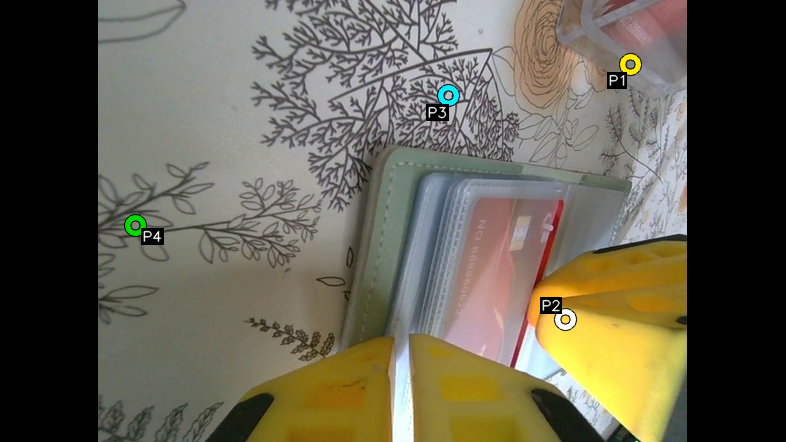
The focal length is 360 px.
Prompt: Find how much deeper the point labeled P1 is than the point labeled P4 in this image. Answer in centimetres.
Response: 7.9 cm

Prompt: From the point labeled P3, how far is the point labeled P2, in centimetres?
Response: 7.5 cm

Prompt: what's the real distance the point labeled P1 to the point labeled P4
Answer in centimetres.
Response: 16.3 cm

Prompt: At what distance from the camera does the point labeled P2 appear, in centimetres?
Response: 10.9 cm

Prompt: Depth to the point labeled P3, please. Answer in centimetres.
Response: 8.9 cm

